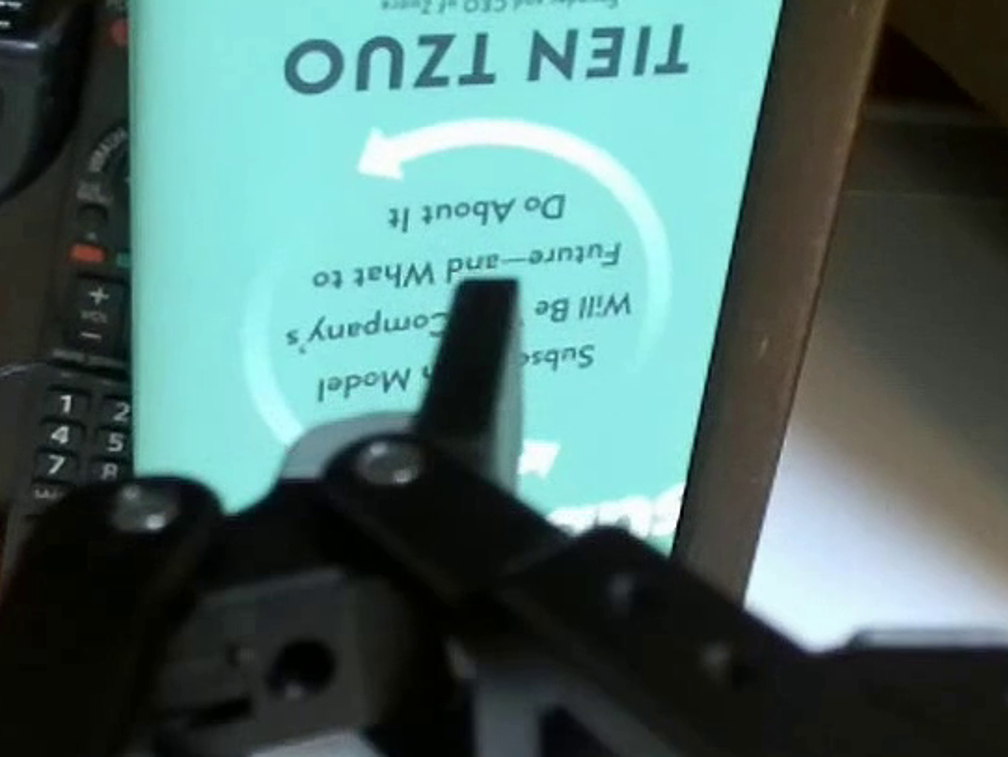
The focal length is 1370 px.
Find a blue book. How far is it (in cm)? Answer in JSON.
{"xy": [451, 47], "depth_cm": 32.8}
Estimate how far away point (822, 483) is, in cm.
64.0
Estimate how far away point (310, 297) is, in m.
0.342
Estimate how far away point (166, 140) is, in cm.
31.4
